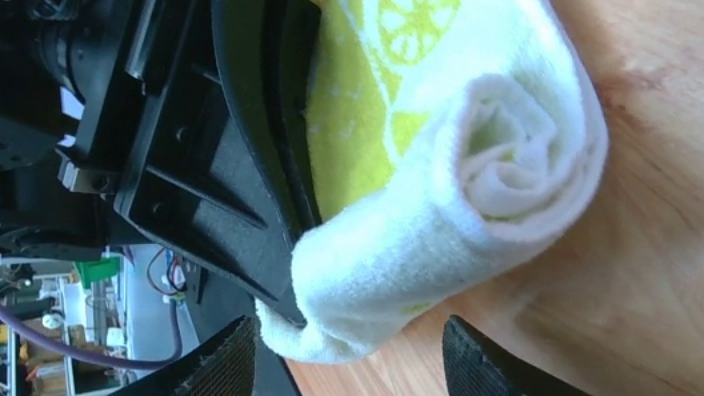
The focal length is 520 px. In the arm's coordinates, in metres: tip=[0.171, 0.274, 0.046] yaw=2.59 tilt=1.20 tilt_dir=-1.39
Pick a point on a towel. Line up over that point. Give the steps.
Towel: at (458, 131)
Spot straight below the gripper: (358, 335)
Error right in the image ≈ 0.046 m
Error up in the image ≈ 0.051 m
Image right, in the arm's axes = (cos(yaw), sin(yaw)) = (cos(2.59), sin(2.59)) = (-0.852, 0.524)
Image up, in the arm's axes = (-sin(yaw), cos(yaw)) = (-0.524, -0.852)
Move = error right · image right + error up · image up = 0.046 · (-0.852, 0.524) + 0.051 · (-0.524, -0.852) = (-0.066, -0.019) m
New position = tip + move = (0.171, 0.274) + (-0.066, -0.019) = (0.105, 0.255) m
Distance to move = √((-0.066)² + (-0.019)²) = 0.069 m
Already lined up (within 0.02 m)? 0.069 ≥ 0.02, so no
